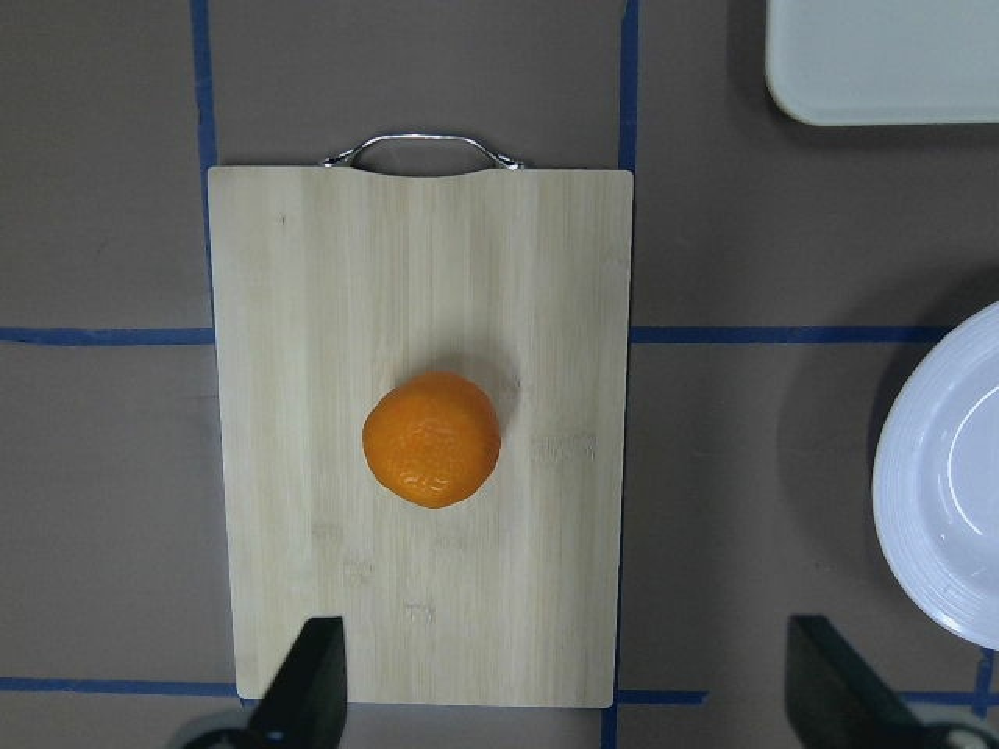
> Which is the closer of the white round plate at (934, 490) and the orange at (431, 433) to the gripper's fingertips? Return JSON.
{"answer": "orange"}
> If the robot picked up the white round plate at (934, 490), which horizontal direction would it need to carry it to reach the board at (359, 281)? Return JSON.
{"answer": "left"}
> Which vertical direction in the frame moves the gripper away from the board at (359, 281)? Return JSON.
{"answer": "down"}
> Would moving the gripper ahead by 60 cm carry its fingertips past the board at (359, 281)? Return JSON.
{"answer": true}
